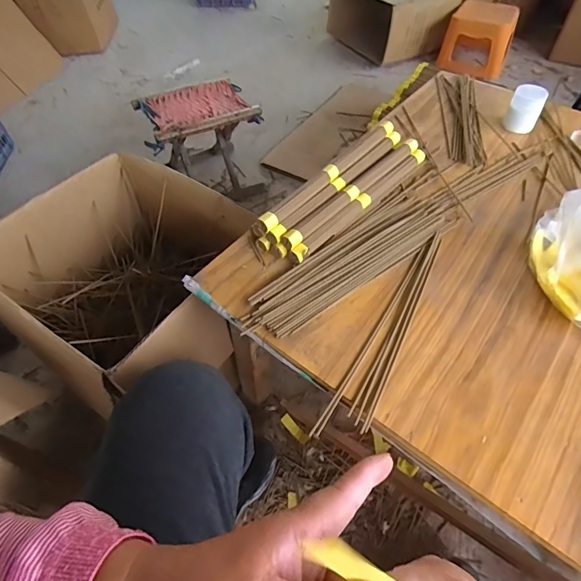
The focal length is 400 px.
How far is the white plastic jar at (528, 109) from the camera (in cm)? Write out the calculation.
Edge pixels: (535, 84), (514, 133)
Actual size: about 9.8 cm
Apparent size = sqrt((535 - 514)^2 + (133 - 84)^2) = 53 px
Depth = focal length * actual size / apparent size = 400 * 9.8 / 53 = 74.0 cm
